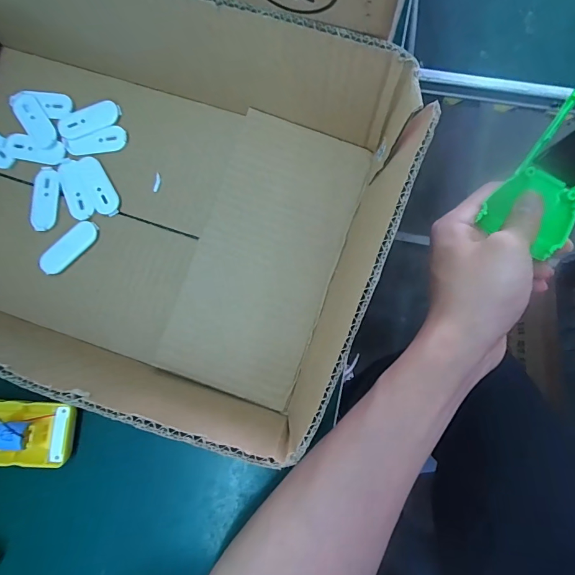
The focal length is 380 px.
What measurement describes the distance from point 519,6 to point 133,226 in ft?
1.239

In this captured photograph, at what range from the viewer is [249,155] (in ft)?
0.903

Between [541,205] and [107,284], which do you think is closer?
[541,205]

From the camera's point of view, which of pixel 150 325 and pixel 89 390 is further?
pixel 150 325

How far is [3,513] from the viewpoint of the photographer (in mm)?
262

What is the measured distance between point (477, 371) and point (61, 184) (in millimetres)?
327

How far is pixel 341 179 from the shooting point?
272 millimetres

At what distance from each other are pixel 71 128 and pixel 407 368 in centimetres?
30.2

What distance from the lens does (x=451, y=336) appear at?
0.732 feet

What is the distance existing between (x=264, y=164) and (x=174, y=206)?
7.4 centimetres

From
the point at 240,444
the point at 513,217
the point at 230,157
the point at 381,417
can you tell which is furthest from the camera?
the point at 230,157

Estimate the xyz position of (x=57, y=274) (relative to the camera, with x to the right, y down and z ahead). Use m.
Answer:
(-0.175, -0.010, 0.292)

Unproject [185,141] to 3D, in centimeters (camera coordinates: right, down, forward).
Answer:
(-7.8, -11.1, 29.2)

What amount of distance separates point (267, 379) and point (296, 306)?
0.054 m

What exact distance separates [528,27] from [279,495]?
421 mm

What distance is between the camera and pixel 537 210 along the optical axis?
0.798 feet

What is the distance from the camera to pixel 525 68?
32.2cm

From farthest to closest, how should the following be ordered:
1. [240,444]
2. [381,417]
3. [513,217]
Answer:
1. [513,217]
2. [381,417]
3. [240,444]

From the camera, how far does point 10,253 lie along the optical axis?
307mm

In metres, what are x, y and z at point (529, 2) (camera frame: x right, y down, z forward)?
(0.210, -0.248, 0.334)

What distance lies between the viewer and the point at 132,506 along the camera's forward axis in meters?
0.385

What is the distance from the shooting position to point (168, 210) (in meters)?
0.287
